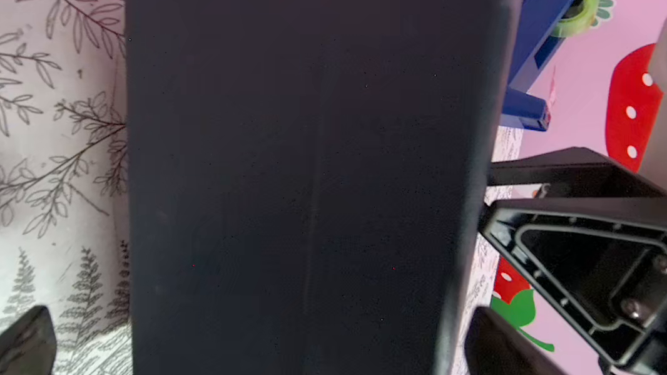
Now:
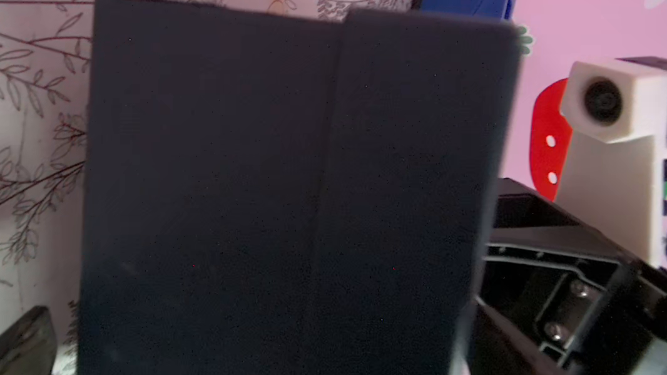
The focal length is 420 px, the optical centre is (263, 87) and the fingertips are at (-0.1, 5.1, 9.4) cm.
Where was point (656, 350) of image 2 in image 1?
out of view
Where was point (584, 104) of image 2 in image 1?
out of view
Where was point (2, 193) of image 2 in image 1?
[100, 132]
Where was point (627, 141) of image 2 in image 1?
out of view
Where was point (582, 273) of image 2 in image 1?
out of view
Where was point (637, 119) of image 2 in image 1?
out of view
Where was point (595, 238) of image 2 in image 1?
out of view
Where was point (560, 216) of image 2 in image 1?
[643, 187]
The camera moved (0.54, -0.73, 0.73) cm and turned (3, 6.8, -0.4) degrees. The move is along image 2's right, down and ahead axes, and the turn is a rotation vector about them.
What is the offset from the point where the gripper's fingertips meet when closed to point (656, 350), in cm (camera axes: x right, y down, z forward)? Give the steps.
In image 1: out of view, so can't triangulate
Estimated depth ≈ 16.7 cm
Right of the camera ≈ 15.8 cm
Down from the camera ≈ 9.8 cm
From the fingertips = (right, down, depth) − fingertips = (15.8, 9.8, 16.7) − (-0.1, 5.1, 9.4) = (15.9, 4.7, 7.3) cm
Between the fingers? no
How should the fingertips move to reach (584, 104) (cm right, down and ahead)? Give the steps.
In image 1: out of view, so can't triangulate
Estimated depth ≈ 20.0 cm
Right of the camera ≈ 15.4 cm
Down from the camera ≈ 0.7 cm
From the fingertips = (right, down, depth) − fingertips = (15.4, 0.7, 20.0) − (-0.1, 5.1, 9.4) = (15.5, -4.4, 10.6) cm
Between the fingers? no
